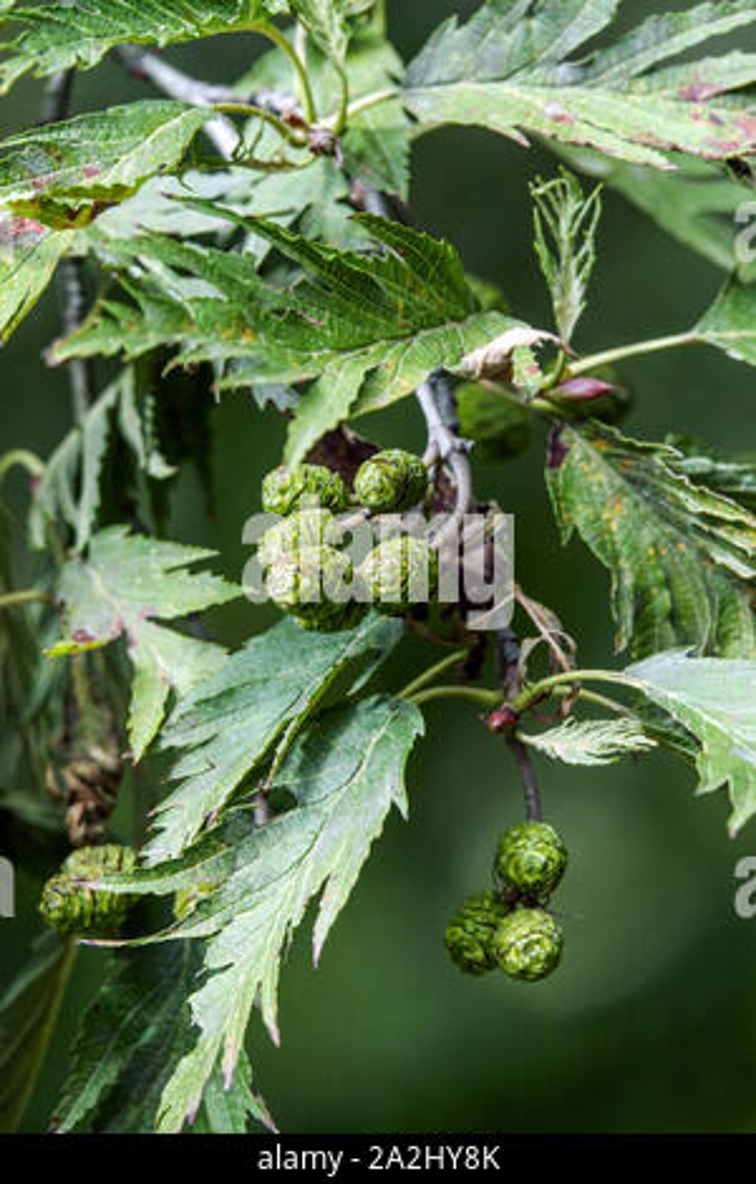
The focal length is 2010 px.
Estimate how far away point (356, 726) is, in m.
0.307
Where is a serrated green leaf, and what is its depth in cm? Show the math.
Pixel: (303, 318)
Opposite edges: (61, 343), (520, 323)
Size in the image = √((520 − 61)² + (343 − 323)²) = 459 px
Physical size ≈ 7.0 cm
Distance = focal length × physical size ÷ size in the image = 2010 × 7.0 ÷ 459 = 30.7 cm
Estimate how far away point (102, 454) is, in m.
0.389
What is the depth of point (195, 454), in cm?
40.3
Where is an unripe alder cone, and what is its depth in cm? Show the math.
Pixel: (316, 588)
Opposite edges: (275, 563), (359, 618)
Size in the image = √((359 − 275)² + (618 − 563)²) = 100 px
Physical size ≈ 1.4 cm
Distance = focal length × physical size ÷ size in the image = 2010 × 1.4 ÷ 100 = 28.1 cm
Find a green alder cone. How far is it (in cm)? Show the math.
Pixel: (89, 900)
Opposite edges: (59, 930), (124, 847)
Size in the image = √((124 − 59)² + (930 − 847)²) = 105 px
Physical size ≈ 1.7 cm
Distance = focal length × physical size ÷ size in the image = 2010 × 1.7 ÷ 105 = 32.5 cm
